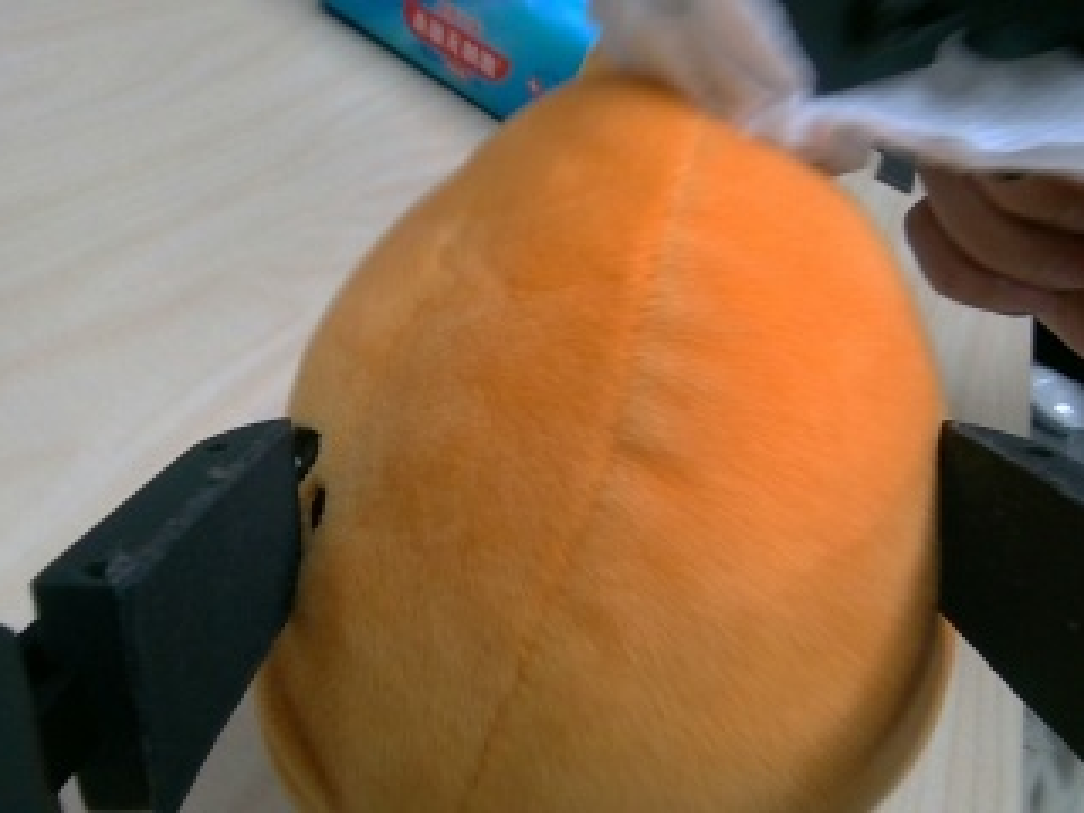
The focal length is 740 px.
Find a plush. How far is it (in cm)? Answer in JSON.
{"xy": [618, 624], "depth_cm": 7.1}
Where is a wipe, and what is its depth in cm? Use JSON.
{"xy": [1038, 113], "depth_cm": 11.2}
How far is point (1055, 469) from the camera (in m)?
0.078
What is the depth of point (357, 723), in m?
0.079
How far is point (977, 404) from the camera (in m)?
0.281
